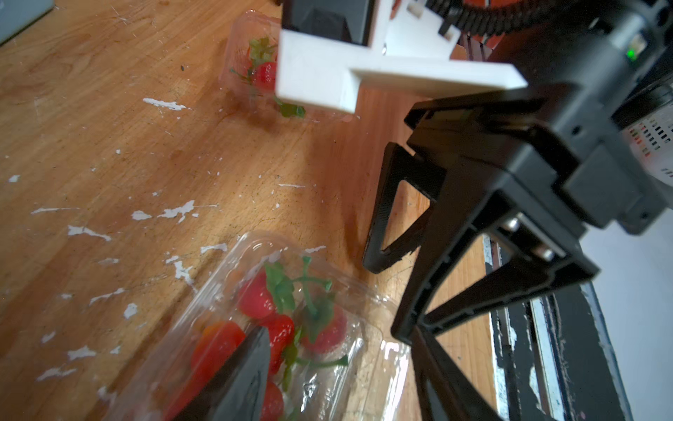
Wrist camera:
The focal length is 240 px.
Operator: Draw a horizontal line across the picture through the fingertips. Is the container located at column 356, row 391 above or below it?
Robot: below
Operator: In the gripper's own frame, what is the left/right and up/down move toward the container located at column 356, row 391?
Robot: right: 0.9 centimeters, then down: 6.0 centimeters
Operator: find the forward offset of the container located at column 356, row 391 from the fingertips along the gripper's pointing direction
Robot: 1.2 centimeters
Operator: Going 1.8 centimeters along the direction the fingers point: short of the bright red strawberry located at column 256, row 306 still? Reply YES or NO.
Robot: YES
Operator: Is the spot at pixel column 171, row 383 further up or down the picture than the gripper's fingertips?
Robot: down
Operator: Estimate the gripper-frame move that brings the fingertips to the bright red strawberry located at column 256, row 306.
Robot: left: 4.9 centimeters, then down: 2.3 centimeters, then forward: 3.5 centimeters
